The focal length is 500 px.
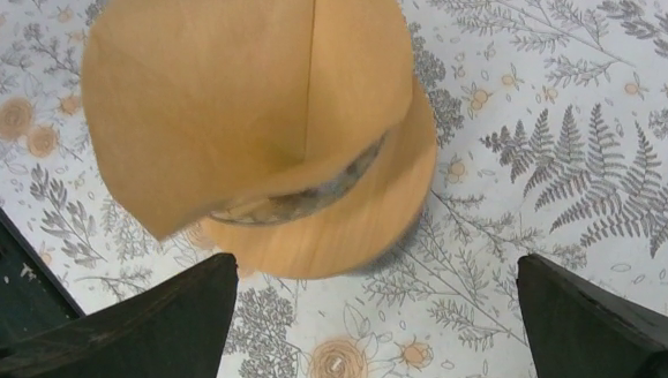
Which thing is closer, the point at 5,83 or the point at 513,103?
the point at 513,103

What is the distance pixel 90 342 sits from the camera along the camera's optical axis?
84 mm

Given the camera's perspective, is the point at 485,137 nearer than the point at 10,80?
Yes

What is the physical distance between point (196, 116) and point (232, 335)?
220 millimetres

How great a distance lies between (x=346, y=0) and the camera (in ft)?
0.546

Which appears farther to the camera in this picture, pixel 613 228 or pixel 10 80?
pixel 10 80

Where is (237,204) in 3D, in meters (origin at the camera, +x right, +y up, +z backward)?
(-0.031, -0.005, -0.164)

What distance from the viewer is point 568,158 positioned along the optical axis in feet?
1.122

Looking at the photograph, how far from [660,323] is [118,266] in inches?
15.22

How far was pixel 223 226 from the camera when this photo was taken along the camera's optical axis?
22.9cm

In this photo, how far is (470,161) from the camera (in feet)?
1.173

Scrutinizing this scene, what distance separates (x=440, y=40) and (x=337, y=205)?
0.738ft

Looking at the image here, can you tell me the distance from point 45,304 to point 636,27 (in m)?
0.498

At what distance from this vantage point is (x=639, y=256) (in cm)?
31.3

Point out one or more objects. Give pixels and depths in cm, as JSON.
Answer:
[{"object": "collar", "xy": [369, 227], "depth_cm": 21.5}]

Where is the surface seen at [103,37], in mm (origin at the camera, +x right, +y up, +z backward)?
(-73, 48, -167)

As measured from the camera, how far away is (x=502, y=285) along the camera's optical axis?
1.079 ft

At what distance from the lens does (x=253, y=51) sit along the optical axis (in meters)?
0.184
